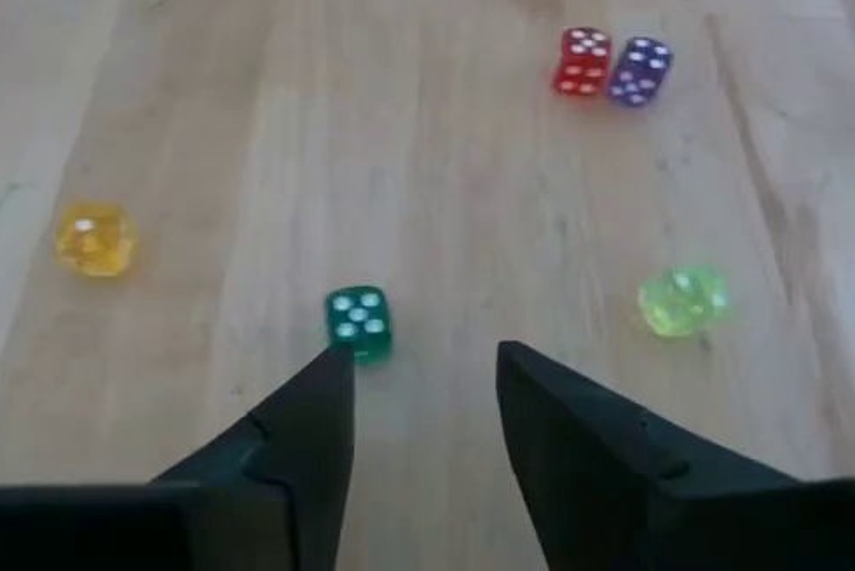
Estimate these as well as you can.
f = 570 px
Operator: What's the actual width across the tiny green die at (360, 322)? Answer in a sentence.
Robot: The real-world width of the tiny green die at (360, 322) is close to 1.4 cm.
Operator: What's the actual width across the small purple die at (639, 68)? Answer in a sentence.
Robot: The real-world width of the small purple die at (639, 68) is close to 1.3 cm.
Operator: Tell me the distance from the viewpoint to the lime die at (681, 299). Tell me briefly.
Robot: The depth of the lime die at (681, 299) is 12.5 cm.
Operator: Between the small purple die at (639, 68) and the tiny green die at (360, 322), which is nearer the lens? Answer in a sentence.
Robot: Of the tiny green die at (360, 322) and the small purple die at (639, 68), the one in front from the camera's view is the tiny green die.
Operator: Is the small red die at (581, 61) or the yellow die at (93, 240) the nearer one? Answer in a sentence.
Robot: Out of the small red die at (581, 61) and the yellow die at (93, 240), closest to the camera is the yellow die.
